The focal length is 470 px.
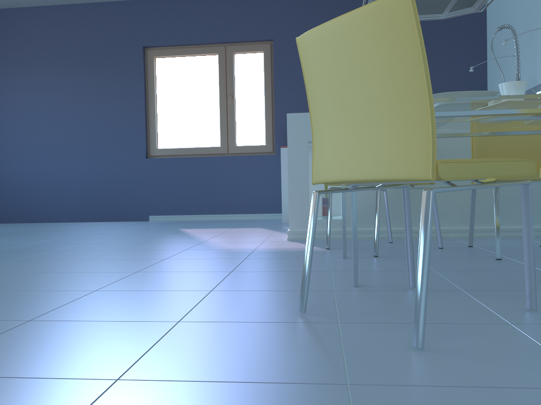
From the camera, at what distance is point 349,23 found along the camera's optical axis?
1000 mm

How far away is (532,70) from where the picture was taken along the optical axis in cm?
388

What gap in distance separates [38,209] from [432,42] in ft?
15.7

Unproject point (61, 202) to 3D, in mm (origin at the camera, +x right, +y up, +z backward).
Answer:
(-2424, -3, -5421)

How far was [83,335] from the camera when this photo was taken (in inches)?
41.6

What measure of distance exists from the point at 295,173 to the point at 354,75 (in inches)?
75.2

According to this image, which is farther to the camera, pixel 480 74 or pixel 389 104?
pixel 480 74

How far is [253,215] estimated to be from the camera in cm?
519

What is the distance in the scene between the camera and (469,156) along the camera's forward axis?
283 centimetres

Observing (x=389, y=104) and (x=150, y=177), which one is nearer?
(x=389, y=104)

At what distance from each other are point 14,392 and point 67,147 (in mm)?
5110

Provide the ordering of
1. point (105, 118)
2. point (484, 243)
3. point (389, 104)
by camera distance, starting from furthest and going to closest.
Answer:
point (105, 118)
point (484, 243)
point (389, 104)

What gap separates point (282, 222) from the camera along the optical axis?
4.56 metres

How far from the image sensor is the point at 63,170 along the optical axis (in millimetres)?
5407

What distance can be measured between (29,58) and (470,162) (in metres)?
5.68

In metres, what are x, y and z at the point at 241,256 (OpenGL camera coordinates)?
(-0.14, -0.26, -2.28)

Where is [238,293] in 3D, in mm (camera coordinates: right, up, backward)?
(-99, -283, -1452)

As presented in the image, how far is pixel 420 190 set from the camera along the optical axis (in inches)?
113

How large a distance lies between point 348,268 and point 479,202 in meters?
1.38

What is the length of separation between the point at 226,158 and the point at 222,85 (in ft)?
2.73

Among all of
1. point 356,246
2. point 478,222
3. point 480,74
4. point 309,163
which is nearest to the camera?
point 356,246

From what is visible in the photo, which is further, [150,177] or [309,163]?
[150,177]

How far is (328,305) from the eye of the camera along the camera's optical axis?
1.28 meters
